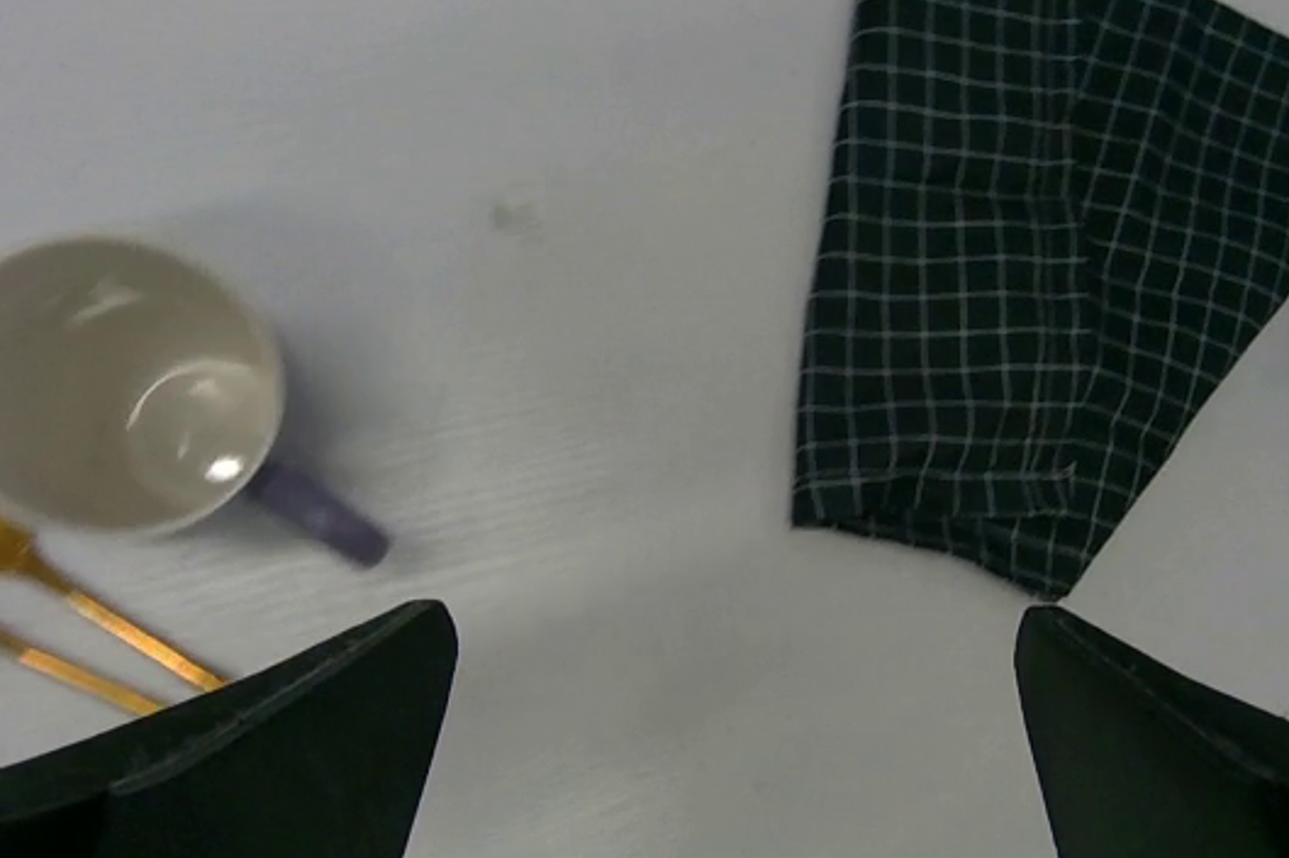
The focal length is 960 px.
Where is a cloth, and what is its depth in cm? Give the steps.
Pixel: (1097, 169)
Edges: (833, 154), (1217, 382)
Span in pixels = sqrt((1217 - 833)^2 + (382 - 154)^2) = 447 px
Physical span ≈ 21.5 cm
Distance from the camera = focal length * physical span / span in pixels = 960 * 21.5 / 447 = 46.2 cm
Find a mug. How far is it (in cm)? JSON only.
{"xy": [142, 383], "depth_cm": 32.5}
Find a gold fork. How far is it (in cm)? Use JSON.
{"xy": [159, 656], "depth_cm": 32.7}
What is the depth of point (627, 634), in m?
0.377
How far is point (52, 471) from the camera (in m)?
0.253
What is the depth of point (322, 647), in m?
0.119
